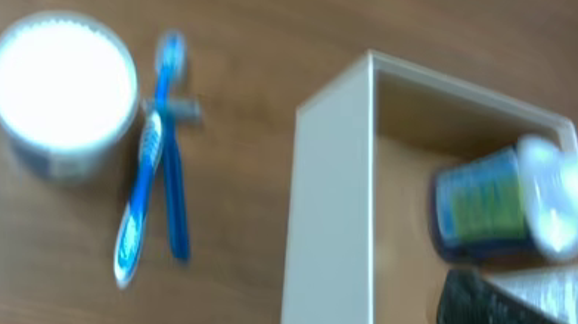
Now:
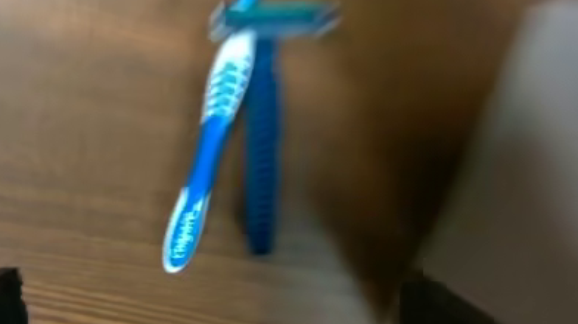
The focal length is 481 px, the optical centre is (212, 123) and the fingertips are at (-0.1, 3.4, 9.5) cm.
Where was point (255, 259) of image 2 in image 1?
[179, 268]
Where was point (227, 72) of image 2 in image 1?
[151, 134]
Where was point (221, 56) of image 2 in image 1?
[147, 124]
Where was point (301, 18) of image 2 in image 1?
[186, 107]
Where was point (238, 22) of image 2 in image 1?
[154, 106]
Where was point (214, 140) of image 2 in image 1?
[146, 173]
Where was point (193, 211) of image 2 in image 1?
[135, 224]
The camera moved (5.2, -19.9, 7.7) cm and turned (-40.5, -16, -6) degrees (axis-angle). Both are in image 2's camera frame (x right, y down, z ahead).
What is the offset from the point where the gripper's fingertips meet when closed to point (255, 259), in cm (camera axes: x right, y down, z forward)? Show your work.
In image 1: (179, 268)
Lens distortion: small
With the camera's turn undone = (179, 268) rotated by (40.5, 16, 6) degrees = (326, -88)
Shift in y = -88 - 259 = -347 px
Pixels from centre = -88 - 123 = -211 px
Depth = (focal length * move down - pixels from centre * move ahead) / shift = (481 * (-19.9) - (-211) * 7.7) / (-347) = (-9571.9 - (-1624.7)) / (-347) = -7947.2 / (-347) = 22.9 cm
Right of the camera = (x - centre x) * depth / focal length = (255 - 212) * 22.9 / 481 = 2.0 cm
Down from the camera = (y - centre y) * depth / focal length = (259 - 123) * 22.9 / 481 = 6.5 cm
From the fingertips = (right, down, depth) - fingertips = (2.0, 6.5, 22.9) - (-0.1, 3.4, 9.5) = (2.1, 3.1, 13.4) cm
Between the fingers? no
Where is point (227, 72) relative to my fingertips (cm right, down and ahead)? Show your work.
In image 1: (151, 134)
Lens distortion: small
With the camera's turn undone = (151, 134) rotated by (40.5, 16, 6) degrees = (316, -273)
Shift in y = -273 - 72 = -345 px
Pixels from centre = -273 - 123 = -396 px
Depth = (focal length * move down - pixels from centre * move ahead) / shift = (481 * (-19.9) - (-396) * 7.7) / (-345) = (-9571.9 - (-3049.2)) / (-345) = -6522.7 / (-345) = 18.9 cm
Right of the camera = (x - centre x) * depth / focal length = (227 - 212) * 18.9 / 481 = 0.6 cm
Down from the camera = (y - centre y) * depth / focal length = (72 - 123) * 18.9 / 481 = -2.0 cm
From the fingertips = (right, down, depth) - fingertips = (0.6, -2.0, 18.9) - (-0.1, 3.4, 9.5) = (0.7, -5.4, 9.4) cm
Between the fingers? no
